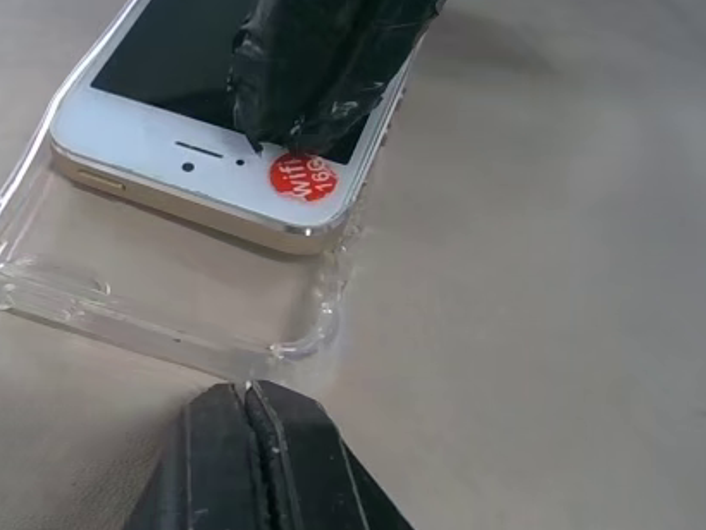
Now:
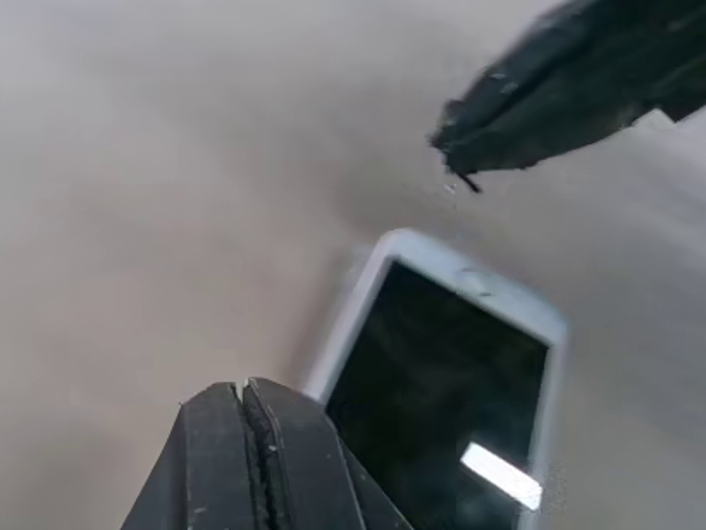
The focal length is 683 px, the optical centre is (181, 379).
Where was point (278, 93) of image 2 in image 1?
out of view
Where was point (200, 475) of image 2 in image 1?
on the gripper
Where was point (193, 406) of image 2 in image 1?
on the gripper
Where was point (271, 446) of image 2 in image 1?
on the gripper
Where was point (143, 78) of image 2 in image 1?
out of view
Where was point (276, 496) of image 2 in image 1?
on the gripper
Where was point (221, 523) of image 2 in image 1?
on the gripper
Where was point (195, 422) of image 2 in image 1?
on the gripper
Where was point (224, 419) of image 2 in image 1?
on the gripper
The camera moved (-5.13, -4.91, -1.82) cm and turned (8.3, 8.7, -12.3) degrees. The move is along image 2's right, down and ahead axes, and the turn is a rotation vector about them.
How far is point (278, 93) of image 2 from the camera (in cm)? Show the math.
Same point in image 1: out of view, so can't triangulate
Depth ≈ 22.2 cm
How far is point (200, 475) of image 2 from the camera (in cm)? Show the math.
Same point in image 1: it moves with the camera, so can't triangulate
Depth ≈ 6.9 cm
